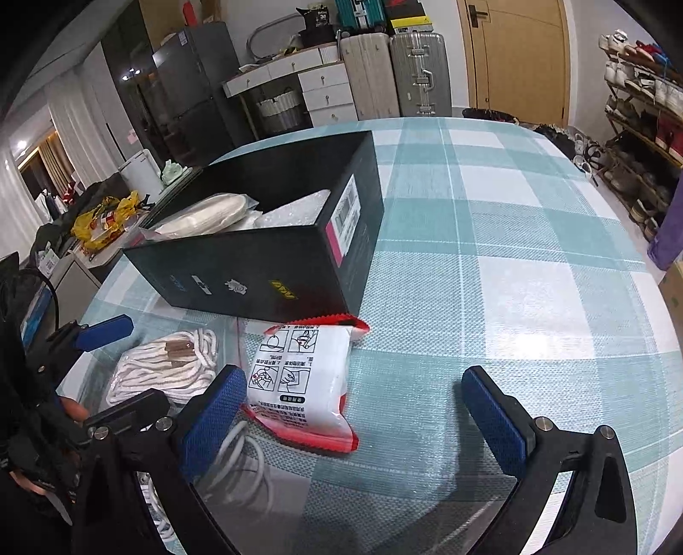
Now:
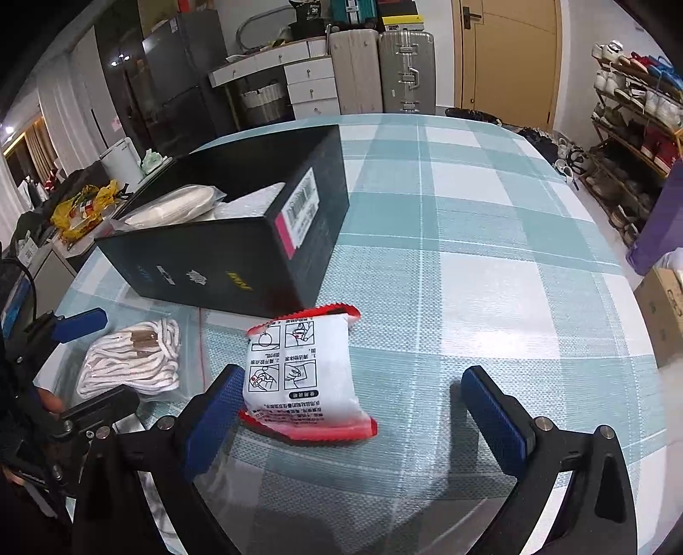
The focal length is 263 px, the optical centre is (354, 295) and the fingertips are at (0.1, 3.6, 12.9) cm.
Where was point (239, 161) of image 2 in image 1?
[270, 169]
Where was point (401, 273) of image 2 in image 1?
[442, 278]
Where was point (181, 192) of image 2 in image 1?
[211, 201]
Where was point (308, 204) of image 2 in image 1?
[352, 211]
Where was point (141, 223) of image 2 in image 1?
[173, 233]
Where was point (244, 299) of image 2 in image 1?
[287, 308]
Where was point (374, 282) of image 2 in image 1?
[416, 288]
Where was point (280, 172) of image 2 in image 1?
[320, 179]
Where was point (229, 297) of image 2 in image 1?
[271, 306]
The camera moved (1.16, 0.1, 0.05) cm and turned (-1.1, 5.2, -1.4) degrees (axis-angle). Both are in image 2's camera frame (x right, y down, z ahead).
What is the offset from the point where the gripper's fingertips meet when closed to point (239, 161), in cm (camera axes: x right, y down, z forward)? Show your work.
In image 1: (270, 169)
Lens distortion: too large to triangulate
Depth ~ 18.9 cm
Right of the camera ~ -9.9 cm
Down from the camera ~ -11.6 cm
Offset = (right, down, depth) - fingertips = (-9.9, -11.6, 18.9) - (0.1, 3.6, 12.9) = (-10.0, -15.2, 6.0) cm
If I closed now, would that point be between the fingertips? no
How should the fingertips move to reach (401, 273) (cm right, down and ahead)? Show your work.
In image 1: (442, 278)
Lens distortion: too large to triangulate
Depth ~ 16.5 cm
Right of the camera = (x - centre x) * depth / focal length = (401 - 354) * 16.5 / 263 = 2.9 cm
Down from the camera = (y - centre y) * depth / focal length = (273 - 295) * 16.5 / 263 = -1.4 cm
Offset = (right, down, depth) - fingertips = (2.9, -1.4, 16.5) - (0.1, 3.6, 12.9) = (2.8, -5.0, 3.6) cm
If I closed now, would that point be between the fingertips? no
